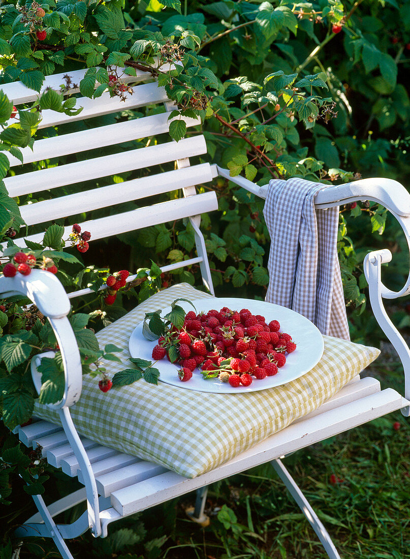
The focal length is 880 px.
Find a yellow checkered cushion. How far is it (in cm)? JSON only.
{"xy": [199, 414], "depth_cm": 117.0}
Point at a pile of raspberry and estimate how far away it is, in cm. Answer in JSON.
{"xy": [226, 346], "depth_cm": 125.9}
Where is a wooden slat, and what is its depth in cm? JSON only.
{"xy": [140, 218], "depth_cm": 154.8}
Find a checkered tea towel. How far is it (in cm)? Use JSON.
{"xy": [305, 255], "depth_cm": 145.2}
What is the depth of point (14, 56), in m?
1.422
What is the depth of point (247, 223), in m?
1.851
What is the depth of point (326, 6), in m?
1.792
